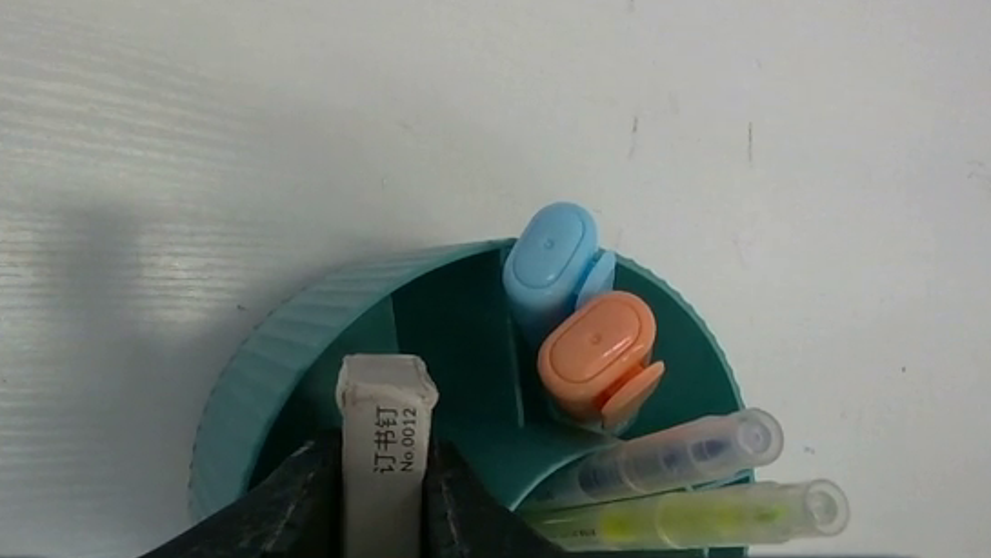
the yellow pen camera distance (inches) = 6
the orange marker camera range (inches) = 5
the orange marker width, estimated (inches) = 1
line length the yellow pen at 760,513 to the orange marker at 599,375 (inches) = 2
